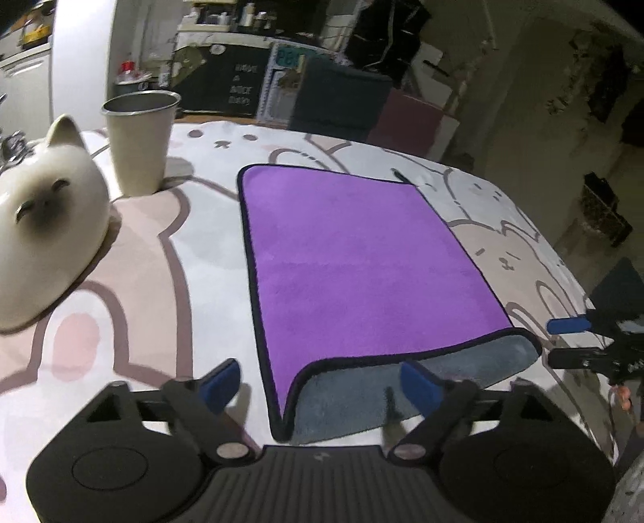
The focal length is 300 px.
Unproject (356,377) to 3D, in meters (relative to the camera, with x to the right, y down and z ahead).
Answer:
(0.023, 0.055, 0.194)

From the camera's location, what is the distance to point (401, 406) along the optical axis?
0.199 metres

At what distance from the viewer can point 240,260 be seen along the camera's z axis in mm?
259

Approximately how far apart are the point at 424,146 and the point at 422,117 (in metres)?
0.277

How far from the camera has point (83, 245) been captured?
187 mm

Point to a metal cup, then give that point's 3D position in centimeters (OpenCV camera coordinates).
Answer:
[139,144], at (-17.5, -14.4, 22.5)

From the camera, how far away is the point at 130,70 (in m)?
1.231

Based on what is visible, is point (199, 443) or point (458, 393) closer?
point (199, 443)

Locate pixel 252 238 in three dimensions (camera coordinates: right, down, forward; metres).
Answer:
(-0.064, -0.052, 0.275)

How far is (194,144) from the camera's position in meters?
0.374

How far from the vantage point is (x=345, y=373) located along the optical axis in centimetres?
19.3

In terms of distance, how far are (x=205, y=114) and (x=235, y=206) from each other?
1.848 metres

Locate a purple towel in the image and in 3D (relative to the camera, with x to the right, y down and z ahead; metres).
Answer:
[354, 257], at (0.033, -0.036, 0.300)

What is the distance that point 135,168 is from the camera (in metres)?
0.246

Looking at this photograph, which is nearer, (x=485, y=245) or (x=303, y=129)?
(x=485, y=245)

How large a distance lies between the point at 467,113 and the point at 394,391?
324.6cm

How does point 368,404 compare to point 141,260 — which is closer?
point 368,404

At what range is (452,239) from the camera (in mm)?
394

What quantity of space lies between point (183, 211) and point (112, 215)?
0.079 metres
